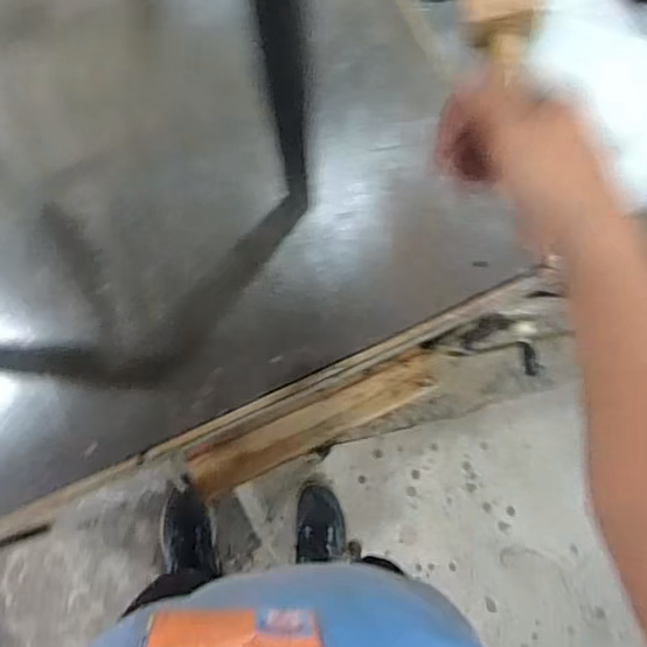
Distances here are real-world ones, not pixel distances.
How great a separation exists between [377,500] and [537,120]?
104.4cm

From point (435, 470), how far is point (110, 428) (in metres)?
0.85

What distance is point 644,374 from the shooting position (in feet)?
1.18

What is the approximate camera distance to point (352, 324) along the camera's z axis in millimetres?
677

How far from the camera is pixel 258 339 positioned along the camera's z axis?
66.0 cm

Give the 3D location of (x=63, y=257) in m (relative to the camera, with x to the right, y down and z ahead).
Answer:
(-0.271, -0.068, 0.674)

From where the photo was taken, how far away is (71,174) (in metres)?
0.69

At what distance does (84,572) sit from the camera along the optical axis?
1.24 meters

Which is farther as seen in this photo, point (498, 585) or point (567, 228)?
point (498, 585)

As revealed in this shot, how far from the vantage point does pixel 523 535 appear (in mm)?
1312

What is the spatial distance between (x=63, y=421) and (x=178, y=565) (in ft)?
2.25

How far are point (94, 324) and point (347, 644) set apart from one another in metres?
0.44

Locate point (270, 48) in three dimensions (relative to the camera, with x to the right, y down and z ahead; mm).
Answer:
(-35, -174, 421)

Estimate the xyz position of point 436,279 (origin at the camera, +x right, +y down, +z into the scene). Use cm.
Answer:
(11.6, -4.5, 69.8)

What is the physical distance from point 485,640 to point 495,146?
1.17 metres

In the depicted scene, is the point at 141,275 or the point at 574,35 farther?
the point at 574,35

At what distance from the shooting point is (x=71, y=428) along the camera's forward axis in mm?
633

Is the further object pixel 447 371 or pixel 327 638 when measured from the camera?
pixel 447 371

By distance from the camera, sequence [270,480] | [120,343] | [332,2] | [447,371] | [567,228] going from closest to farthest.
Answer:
1. [567,228]
2. [120,343]
3. [332,2]
4. [270,480]
5. [447,371]

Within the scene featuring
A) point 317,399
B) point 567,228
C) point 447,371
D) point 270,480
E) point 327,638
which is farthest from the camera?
point 447,371

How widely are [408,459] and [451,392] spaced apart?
181 mm

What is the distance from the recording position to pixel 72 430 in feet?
2.07

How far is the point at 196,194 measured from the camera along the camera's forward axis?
0.68 meters
